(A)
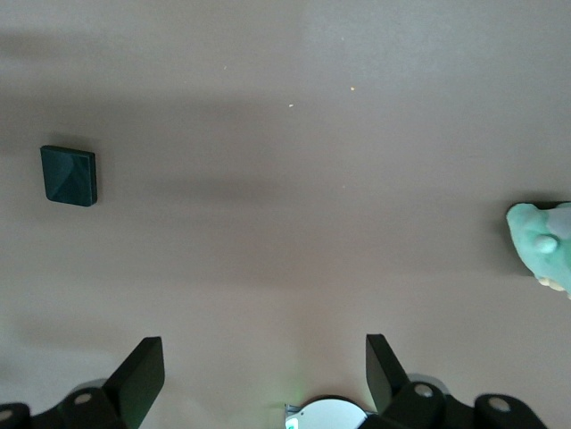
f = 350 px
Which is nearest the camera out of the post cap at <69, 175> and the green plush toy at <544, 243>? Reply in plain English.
I'd say the green plush toy.

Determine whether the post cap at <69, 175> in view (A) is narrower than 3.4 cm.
no

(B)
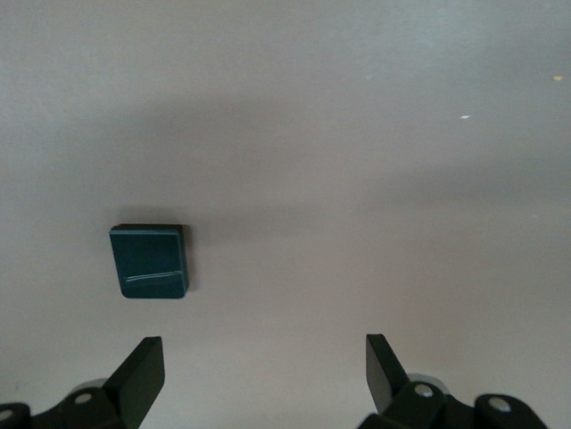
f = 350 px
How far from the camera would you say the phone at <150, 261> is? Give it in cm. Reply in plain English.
Maybe 35.8 cm.

